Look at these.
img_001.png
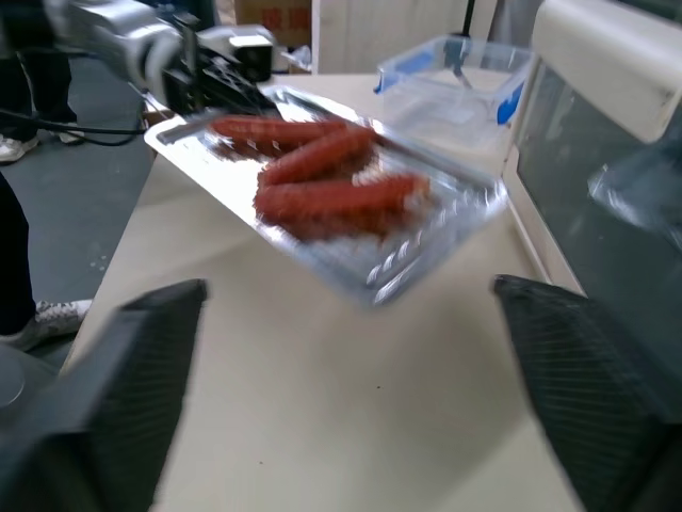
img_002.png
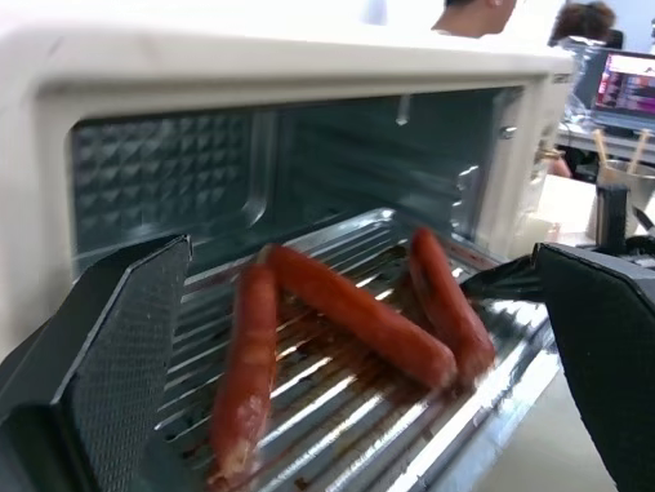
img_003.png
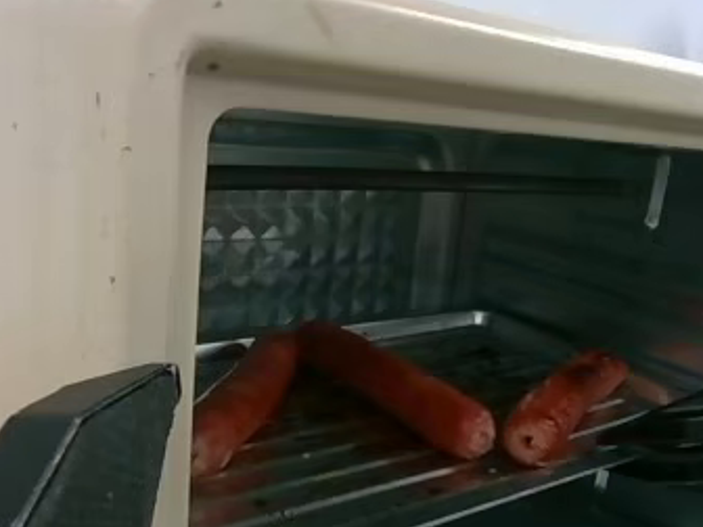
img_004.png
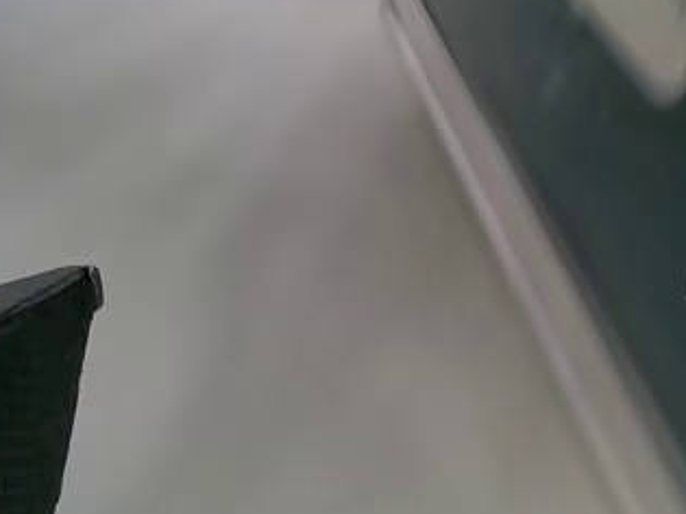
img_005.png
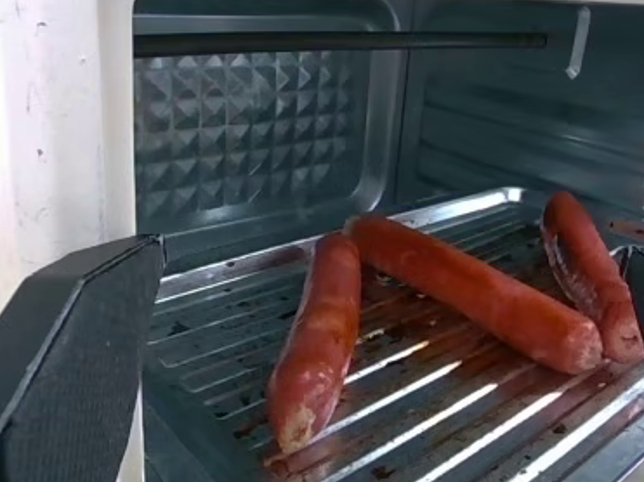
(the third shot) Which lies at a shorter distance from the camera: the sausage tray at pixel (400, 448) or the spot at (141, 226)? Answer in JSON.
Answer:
{"value": "spot at (141, 226)"}
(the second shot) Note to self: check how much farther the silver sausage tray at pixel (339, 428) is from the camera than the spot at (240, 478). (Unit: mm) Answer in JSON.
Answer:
{"value_mm": 25}
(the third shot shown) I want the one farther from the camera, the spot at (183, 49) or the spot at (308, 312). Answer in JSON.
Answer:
{"value": "spot at (308, 312)"}
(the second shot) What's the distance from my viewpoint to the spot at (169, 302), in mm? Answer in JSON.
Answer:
{"value_mm": 94}
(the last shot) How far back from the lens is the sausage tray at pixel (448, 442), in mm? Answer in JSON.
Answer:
{"value_mm": 190}
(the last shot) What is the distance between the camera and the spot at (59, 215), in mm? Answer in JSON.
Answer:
{"value_mm": 103}
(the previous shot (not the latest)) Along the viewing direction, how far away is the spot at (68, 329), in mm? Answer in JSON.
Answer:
{"value_mm": 92}
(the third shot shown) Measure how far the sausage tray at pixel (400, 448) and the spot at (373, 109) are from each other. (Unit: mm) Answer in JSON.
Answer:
{"value_mm": 170}
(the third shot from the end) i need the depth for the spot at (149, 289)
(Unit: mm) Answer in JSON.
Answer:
{"value_mm": 123}
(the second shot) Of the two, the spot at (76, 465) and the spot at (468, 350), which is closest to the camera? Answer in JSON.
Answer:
{"value": "spot at (76, 465)"}
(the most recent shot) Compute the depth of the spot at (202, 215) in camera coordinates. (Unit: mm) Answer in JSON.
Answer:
{"value_mm": 375}
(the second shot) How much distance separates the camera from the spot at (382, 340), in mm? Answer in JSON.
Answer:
{"value_mm": 220}
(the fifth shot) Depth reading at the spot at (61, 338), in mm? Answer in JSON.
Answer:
{"value_mm": 70}
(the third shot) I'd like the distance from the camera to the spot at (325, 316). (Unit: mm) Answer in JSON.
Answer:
{"value_mm": 450}
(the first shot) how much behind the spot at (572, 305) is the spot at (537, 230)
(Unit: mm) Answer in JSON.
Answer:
{"value_mm": 230}
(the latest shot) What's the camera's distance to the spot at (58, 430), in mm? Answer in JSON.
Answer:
{"value_mm": 68}
